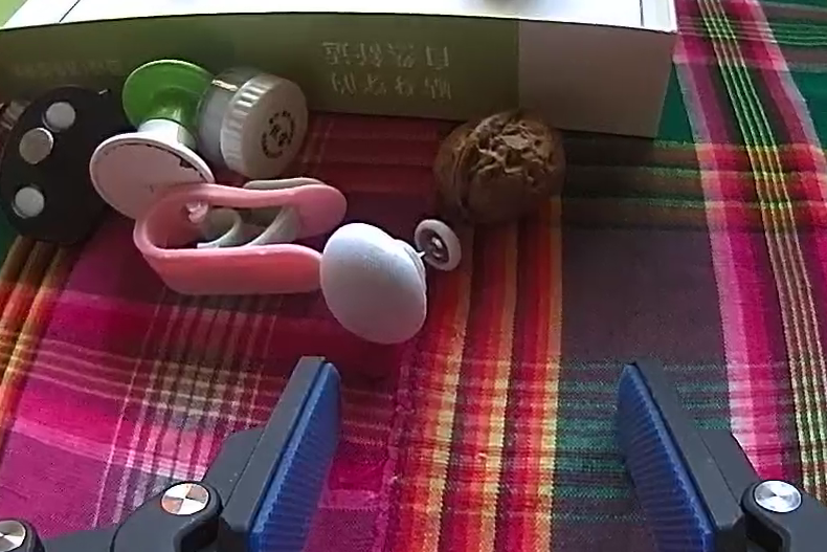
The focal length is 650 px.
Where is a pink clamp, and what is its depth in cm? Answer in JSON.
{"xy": [237, 242], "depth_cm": 13.8}
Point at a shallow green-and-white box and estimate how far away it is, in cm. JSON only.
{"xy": [583, 76], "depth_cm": 15.5}
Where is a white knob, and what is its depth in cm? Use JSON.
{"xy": [373, 280], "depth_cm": 12.1}
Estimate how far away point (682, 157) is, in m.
0.163
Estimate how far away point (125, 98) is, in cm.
15.6
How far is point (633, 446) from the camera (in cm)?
10.7
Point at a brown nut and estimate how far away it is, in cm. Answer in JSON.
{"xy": [500, 167], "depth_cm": 13.5}
